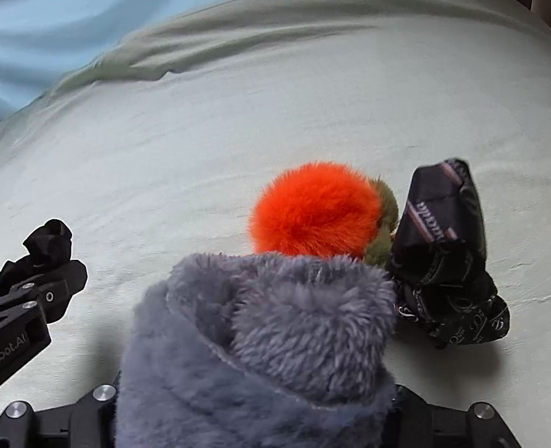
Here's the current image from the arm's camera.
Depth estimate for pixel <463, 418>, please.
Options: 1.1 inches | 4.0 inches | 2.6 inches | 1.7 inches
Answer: 2.6 inches
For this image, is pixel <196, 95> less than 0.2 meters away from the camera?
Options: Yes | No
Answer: No
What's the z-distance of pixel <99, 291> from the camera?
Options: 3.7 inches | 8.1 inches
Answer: 8.1 inches
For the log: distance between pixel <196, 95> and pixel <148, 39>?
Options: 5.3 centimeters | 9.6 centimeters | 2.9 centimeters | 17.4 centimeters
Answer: 17.4 centimeters
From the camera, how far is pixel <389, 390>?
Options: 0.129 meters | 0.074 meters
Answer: 0.074 meters
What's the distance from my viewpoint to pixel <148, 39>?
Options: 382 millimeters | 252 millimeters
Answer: 382 millimeters
